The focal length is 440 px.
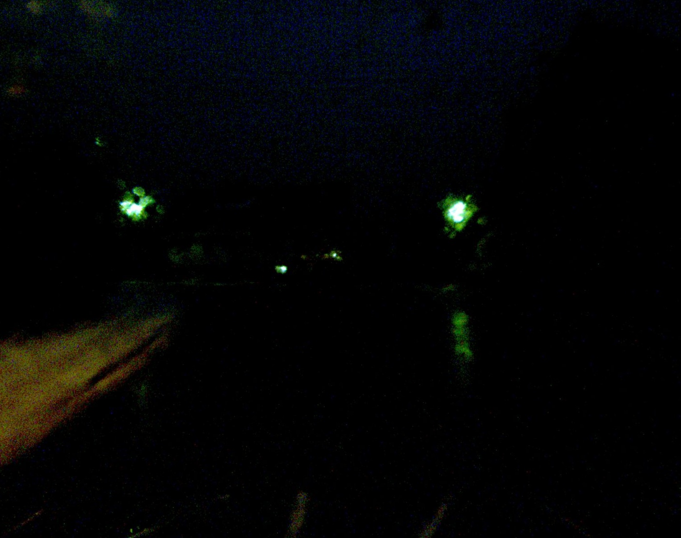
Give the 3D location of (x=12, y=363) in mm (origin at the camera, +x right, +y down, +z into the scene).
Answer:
(-5138, 1476, 6464)

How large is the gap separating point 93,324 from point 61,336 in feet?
7.44

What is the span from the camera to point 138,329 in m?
10.6

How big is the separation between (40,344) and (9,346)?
51 cm

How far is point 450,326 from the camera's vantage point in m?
11.0

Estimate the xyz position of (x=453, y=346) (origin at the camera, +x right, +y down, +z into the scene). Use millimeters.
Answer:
(2114, 1454, 8443)

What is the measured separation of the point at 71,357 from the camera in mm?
6966

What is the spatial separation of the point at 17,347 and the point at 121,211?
37.2 meters

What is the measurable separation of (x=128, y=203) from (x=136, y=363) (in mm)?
42612

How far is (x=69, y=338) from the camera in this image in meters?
8.85

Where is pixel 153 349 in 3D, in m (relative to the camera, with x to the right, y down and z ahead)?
(-3.81, 1.64, 8.62)

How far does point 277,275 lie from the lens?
3878 centimetres

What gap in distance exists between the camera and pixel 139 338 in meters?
9.23

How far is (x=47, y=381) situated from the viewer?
5.78 meters

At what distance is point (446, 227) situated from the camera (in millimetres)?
59162

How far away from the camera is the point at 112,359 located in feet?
23.7
